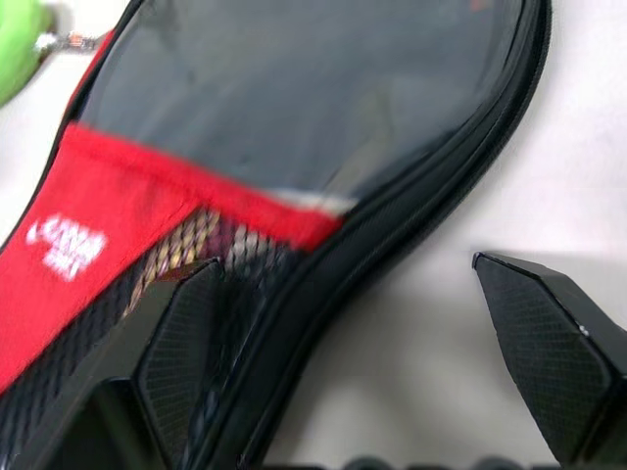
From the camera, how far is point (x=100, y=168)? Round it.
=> About 0.14 m.
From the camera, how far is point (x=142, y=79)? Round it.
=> About 0.16 m.
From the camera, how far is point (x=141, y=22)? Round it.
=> About 0.18 m.
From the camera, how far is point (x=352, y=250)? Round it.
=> About 0.10 m.
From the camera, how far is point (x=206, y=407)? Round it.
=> About 0.09 m.
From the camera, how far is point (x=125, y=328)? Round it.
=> About 0.07 m.
